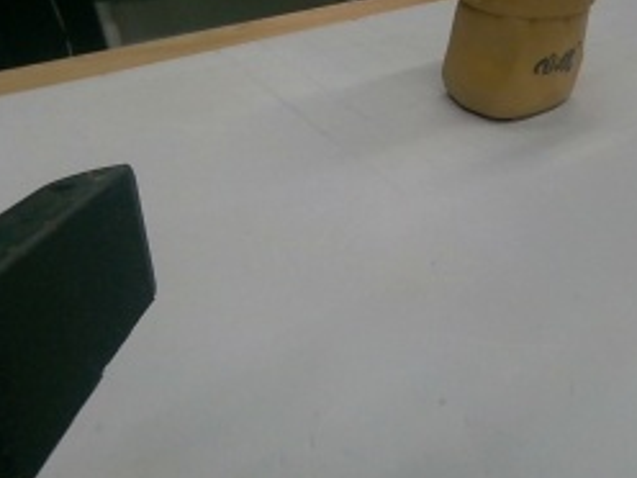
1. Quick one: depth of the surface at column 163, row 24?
Approximately 1.65 metres.
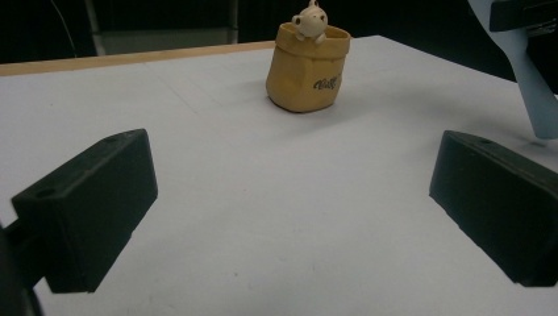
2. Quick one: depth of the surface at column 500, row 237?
Approximately 0.07 metres.
